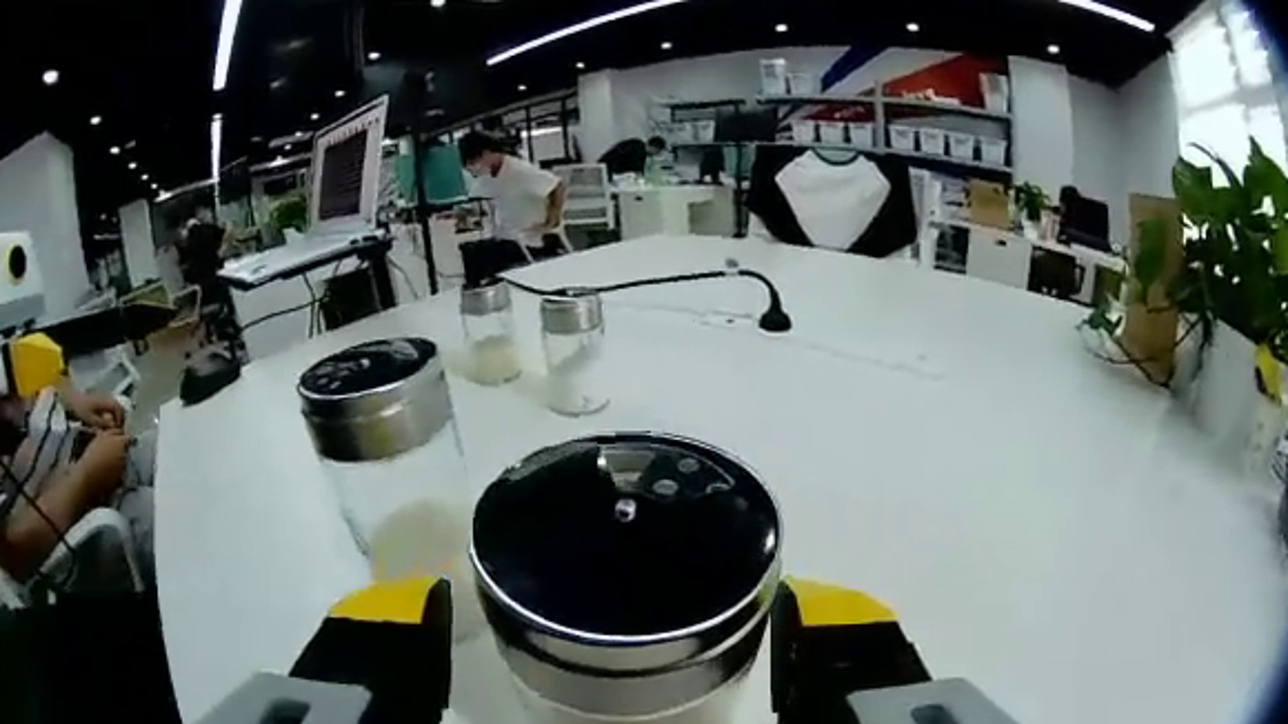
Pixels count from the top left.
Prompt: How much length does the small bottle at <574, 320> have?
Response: 8.9 cm.

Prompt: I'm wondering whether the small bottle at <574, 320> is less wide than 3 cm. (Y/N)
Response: N.

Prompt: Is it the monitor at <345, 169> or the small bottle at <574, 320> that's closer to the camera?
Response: The small bottle.

